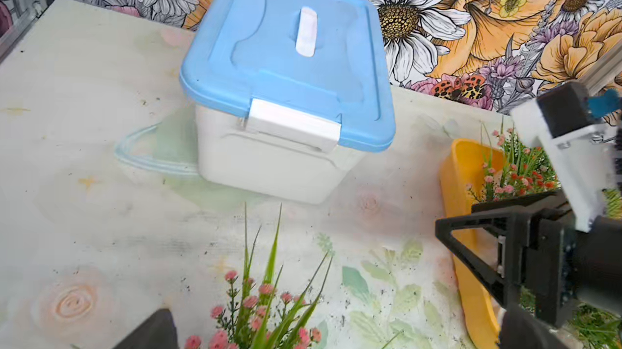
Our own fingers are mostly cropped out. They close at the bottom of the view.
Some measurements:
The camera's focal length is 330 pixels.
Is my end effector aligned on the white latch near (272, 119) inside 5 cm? nope
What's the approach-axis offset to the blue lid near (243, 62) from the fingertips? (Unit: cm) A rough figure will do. 29 cm forward.
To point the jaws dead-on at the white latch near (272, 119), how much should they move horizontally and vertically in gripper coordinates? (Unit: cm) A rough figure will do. Shift 7 cm left and 4 cm down.
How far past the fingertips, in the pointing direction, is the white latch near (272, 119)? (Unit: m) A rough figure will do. Around 0.23 m to go.
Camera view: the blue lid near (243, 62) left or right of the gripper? Confirmed: left.
